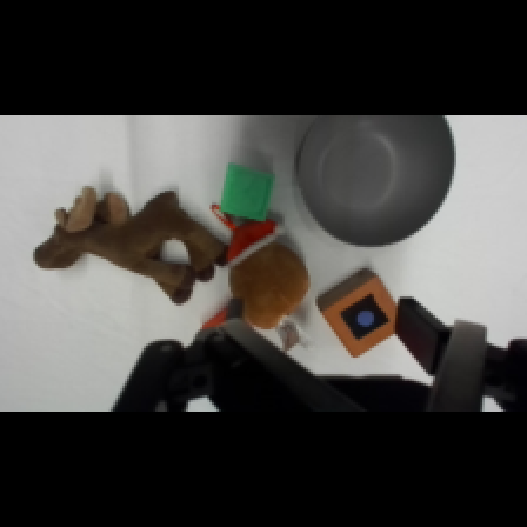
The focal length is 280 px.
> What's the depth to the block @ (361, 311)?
15 inches
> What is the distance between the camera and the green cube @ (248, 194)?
13 inches
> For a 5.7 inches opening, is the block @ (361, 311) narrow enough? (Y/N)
Y
